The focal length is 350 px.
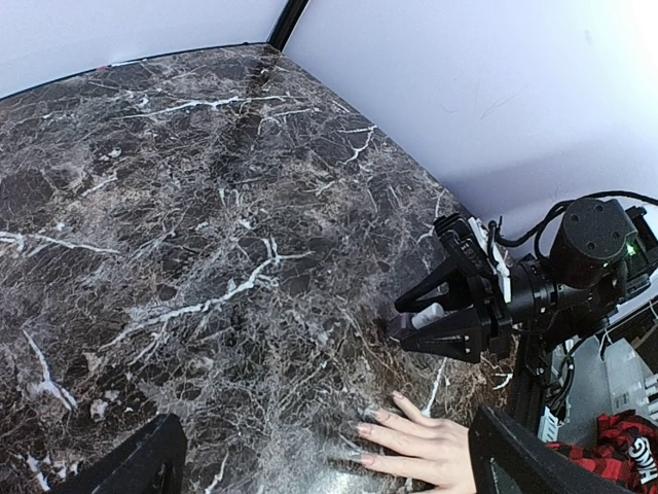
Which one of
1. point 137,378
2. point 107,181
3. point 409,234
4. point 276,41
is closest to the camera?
point 137,378

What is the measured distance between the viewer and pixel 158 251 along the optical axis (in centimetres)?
29.1

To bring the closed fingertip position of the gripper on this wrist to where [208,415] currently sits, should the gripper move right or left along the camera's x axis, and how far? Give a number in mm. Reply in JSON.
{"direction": "left", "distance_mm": 86}

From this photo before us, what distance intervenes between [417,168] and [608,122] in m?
0.374

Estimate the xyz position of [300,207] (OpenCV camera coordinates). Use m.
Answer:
(-0.023, -0.048, 0.407)

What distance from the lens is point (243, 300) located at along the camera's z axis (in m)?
0.305

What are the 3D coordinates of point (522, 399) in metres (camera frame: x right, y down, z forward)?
(0.274, 0.204, 0.394)

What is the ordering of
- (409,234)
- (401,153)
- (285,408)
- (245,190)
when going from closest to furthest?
(285,408)
(245,190)
(409,234)
(401,153)

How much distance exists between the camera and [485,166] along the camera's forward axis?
62.5 cm

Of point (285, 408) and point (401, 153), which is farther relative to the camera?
point (401, 153)

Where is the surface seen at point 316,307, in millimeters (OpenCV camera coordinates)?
(-4, 56, 336)

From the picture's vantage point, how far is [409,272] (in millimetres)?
433

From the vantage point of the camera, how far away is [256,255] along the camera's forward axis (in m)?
0.339

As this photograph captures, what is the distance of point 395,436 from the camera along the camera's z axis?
258 millimetres

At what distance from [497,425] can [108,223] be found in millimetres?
319

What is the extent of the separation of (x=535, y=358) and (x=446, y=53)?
21.51 inches

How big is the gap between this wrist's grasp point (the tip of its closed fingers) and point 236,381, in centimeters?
18.7

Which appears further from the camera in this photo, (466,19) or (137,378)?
(466,19)

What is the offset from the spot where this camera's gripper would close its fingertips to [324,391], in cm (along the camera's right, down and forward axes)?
(0.1, 6.9, 19.6)

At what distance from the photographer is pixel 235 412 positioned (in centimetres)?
24.5

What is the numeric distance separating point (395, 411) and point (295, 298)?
145mm

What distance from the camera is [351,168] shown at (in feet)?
1.656

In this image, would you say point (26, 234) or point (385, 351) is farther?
point (385, 351)

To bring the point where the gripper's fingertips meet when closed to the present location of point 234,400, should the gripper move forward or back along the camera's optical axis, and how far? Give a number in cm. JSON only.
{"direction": "forward", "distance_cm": 15.7}

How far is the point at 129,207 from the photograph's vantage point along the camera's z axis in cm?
29.9

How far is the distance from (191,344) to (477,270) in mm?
236

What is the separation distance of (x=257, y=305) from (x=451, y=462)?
0.229 metres
